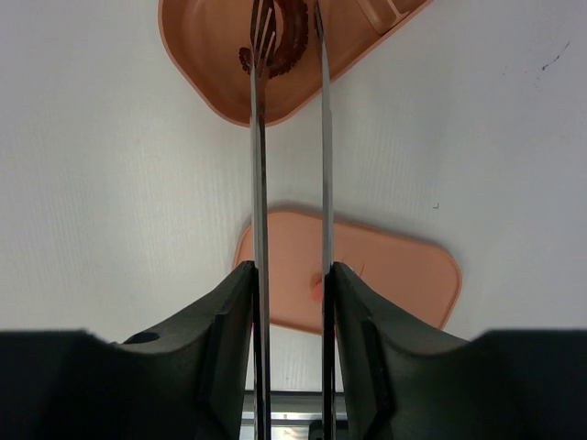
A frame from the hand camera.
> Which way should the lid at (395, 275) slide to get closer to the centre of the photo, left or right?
Left.
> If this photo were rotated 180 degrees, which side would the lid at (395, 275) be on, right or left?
Left.
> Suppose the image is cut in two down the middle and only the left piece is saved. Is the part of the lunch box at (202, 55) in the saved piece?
Yes.
